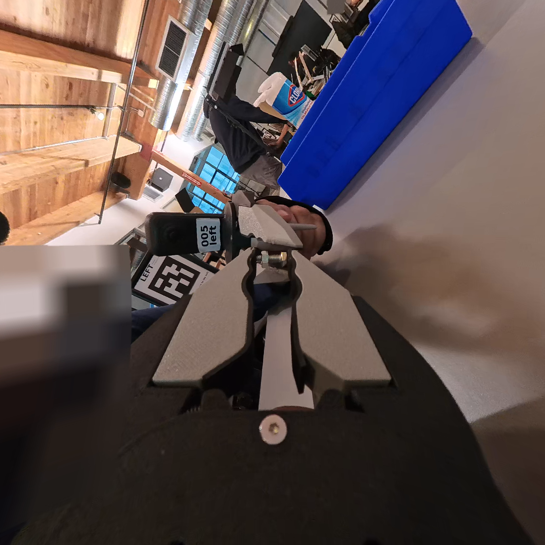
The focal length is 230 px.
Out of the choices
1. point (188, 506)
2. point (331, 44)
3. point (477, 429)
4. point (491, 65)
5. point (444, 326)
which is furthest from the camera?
point (331, 44)

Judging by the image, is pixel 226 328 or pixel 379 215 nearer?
pixel 226 328

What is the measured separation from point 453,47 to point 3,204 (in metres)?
4.808

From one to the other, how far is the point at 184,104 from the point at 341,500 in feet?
21.253

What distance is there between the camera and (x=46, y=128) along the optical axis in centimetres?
306.5

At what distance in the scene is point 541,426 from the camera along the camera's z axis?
91 millimetres

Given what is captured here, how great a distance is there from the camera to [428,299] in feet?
0.520

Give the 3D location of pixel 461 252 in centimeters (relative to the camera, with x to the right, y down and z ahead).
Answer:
(12.8, -1.4, 15.5)

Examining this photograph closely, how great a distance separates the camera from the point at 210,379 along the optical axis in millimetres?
64

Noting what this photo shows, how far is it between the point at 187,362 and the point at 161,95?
16.820 ft

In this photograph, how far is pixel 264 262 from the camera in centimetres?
15.0

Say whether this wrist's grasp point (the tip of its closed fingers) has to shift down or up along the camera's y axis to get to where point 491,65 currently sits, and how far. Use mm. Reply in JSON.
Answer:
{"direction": "up", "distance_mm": 186}

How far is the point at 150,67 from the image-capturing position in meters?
3.891

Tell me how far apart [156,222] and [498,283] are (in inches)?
10.52

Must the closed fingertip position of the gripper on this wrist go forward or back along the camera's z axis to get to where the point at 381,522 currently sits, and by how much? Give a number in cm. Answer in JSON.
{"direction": "back", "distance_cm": 11.5}

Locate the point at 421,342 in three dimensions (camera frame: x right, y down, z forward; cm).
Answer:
(9.7, 4.5, 14.9)

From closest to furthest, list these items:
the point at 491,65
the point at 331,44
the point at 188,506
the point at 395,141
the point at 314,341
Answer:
1. the point at 188,506
2. the point at 314,341
3. the point at 491,65
4. the point at 395,141
5. the point at 331,44

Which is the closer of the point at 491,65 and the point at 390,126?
the point at 491,65

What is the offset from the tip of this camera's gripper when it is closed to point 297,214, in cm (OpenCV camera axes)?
(2.6, -4.7, 8.8)

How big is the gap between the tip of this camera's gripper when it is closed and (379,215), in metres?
0.169

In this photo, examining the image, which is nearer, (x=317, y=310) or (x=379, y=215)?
(x=317, y=310)

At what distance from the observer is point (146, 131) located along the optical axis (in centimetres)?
443.0

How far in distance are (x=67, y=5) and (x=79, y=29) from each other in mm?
260

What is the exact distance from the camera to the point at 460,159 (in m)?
0.197

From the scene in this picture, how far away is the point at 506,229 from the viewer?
13.8 centimetres

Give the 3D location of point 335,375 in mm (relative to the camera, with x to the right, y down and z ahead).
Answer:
(18, 29, 64)

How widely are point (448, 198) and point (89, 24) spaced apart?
4658 mm
